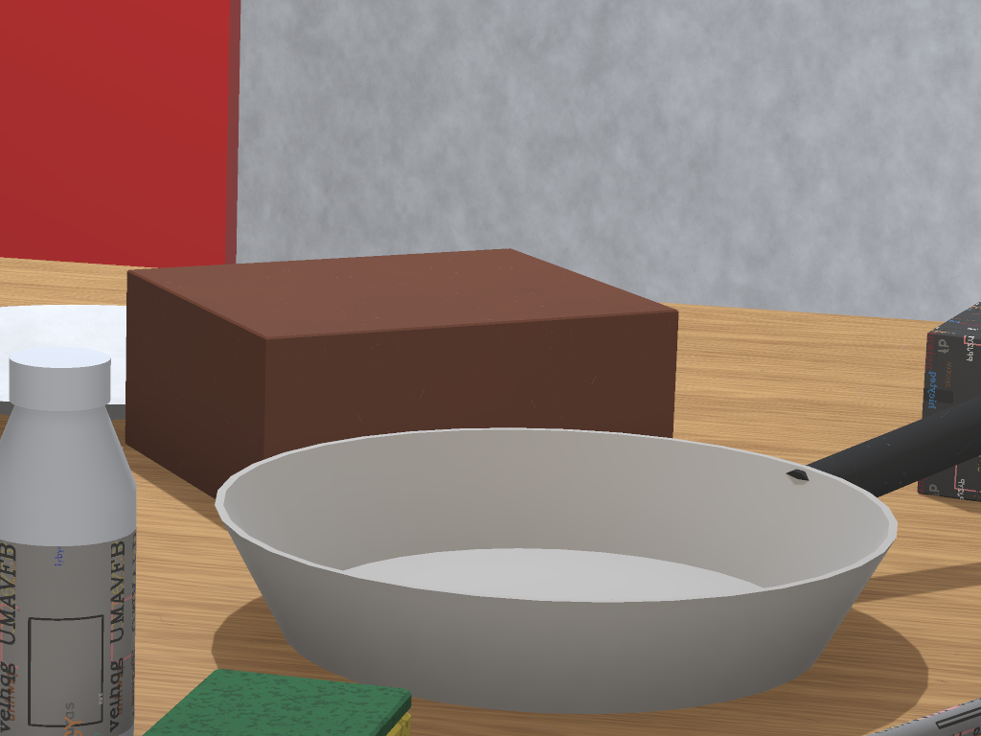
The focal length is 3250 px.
Length of the straight line joining the spot at 697,63 and the spot at 330,547 in meters?
Answer:
Roughly 3.61 metres in a straight line.
Find the distance between the spot at 328,626 and the camera. Use meters.
Answer:
The depth is 1.08 metres.
If you measured from the camera, how much farther would the box at pixel 382,355 be than the spot at 550,715 in meters?
Answer:
Around 0.22 metres, I think.
Which object lies further away from the lens, the bottle at pixel 65,552 or the pan at pixel 573,547?
Answer:
That's the pan.
Which has the lower depth value, the spot at 749,171 or the spot at 330,547?
Answer:
The spot at 330,547 is in front.
Depth of the spot at 705,723 from the viewer in meters?
Answer:
It's about 1.06 metres away.
Give me the range from the camera to the spot at 632,273. Use meters.
Answer:
About 4.90 metres.
In the actual world, the spot at 705,723 is how far from the pan at pixel 573,547 in meters?
Answer:
I get 0.20 metres.
